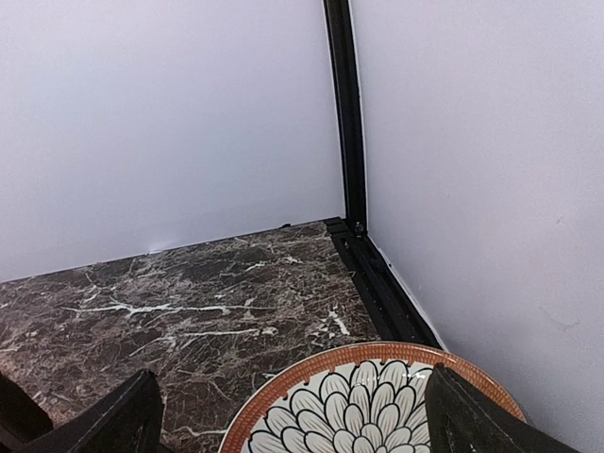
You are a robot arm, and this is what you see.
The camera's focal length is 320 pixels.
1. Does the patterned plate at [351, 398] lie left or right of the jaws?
Going by the photo, right.
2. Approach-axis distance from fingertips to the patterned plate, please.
That'd be 8.3 cm.
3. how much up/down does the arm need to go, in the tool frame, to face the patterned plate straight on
Moving 12.9 cm down aligns it.
